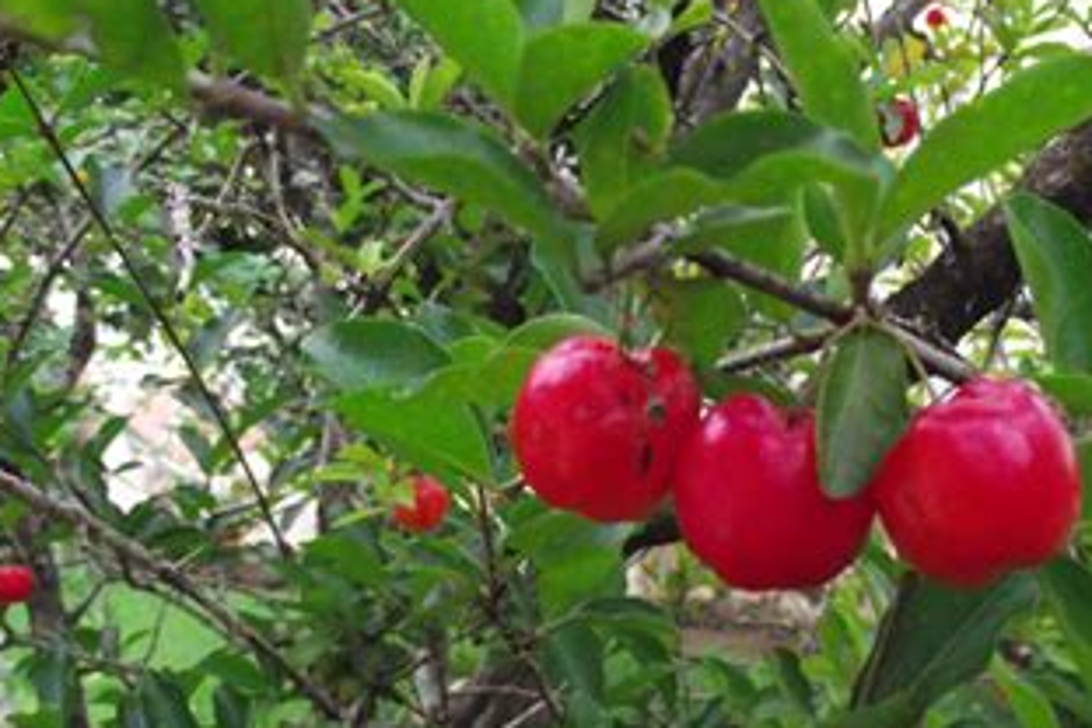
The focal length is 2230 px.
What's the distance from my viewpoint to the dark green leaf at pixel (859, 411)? 0.234 metres
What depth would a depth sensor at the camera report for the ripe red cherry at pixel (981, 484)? 0.229 metres
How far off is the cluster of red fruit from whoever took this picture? 0.239 metres
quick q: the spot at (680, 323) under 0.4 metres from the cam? yes
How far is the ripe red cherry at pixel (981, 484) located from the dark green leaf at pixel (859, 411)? 0.015 metres
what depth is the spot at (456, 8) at 0.228 metres
